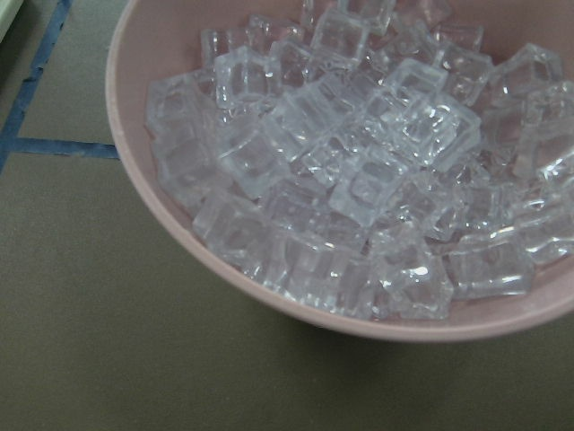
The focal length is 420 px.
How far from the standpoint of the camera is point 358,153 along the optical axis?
18.1cm

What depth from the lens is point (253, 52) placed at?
19.3cm

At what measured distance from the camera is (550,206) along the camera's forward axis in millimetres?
160

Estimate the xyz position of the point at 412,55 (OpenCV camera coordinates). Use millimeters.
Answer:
(62, -81, 207)

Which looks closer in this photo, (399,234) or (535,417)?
(399,234)

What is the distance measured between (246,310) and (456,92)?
0.146 meters

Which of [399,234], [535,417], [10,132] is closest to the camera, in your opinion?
[399,234]

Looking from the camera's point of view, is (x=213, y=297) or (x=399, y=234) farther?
(x=213, y=297)

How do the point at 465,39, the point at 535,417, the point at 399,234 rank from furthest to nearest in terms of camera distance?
the point at 465,39 → the point at 535,417 → the point at 399,234

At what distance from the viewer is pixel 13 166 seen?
235 millimetres

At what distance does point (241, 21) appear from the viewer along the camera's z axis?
210 mm

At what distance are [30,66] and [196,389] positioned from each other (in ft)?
0.743

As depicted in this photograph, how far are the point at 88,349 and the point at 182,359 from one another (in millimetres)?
45

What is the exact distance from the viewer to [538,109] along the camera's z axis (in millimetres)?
184

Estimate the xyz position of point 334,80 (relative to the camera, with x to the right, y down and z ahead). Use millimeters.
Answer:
(22, -65, 198)

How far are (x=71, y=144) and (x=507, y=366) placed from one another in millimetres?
261

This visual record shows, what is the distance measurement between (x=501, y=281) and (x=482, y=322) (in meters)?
0.048

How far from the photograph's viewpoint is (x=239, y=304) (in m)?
0.207

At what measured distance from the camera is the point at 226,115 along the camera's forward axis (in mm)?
181

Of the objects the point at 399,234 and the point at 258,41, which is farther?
the point at 258,41

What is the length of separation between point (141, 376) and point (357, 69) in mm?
178

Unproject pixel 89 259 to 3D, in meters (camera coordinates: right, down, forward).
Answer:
(-0.102, 0.021, 0.214)

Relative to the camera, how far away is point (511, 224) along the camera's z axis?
0.165 meters
